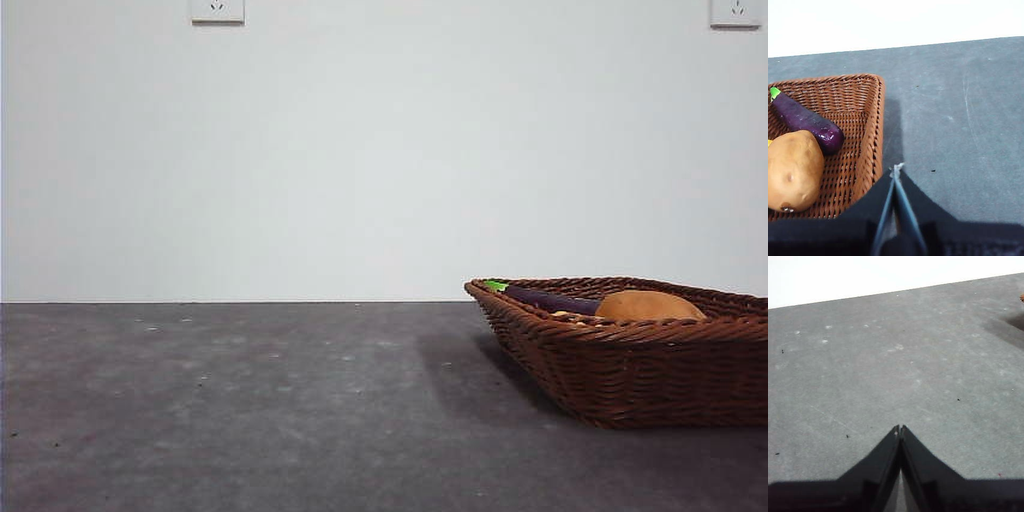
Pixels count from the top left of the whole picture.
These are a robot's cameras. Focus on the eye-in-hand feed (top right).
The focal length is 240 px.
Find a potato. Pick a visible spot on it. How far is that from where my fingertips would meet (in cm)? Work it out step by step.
Where the fingertips would meet: pixel (897, 173), depth ≈ 13.4 cm
Potato: pixel (790, 172), depth ≈ 21.9 cm
Ahead = object depth − fingertip depth = 21.9 − 13.4 = 8.5 cm
Right of the fingertips ≈ -9.7 cm
Down from the fingertips ≈ 1.5 cm
Straight-line distance = √(ahead² + right² + down²) = √(8.5² + (-9.7)² + 1.5²) = 13.0 cm
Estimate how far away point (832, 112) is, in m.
0.401
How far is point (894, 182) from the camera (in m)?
0.109
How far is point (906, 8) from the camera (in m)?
0.654
